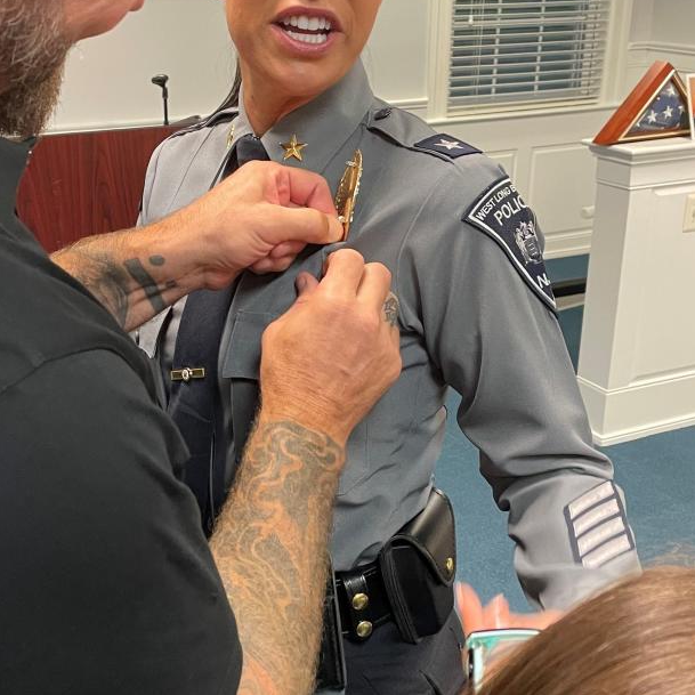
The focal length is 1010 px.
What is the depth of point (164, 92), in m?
3.871
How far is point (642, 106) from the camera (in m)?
3.178
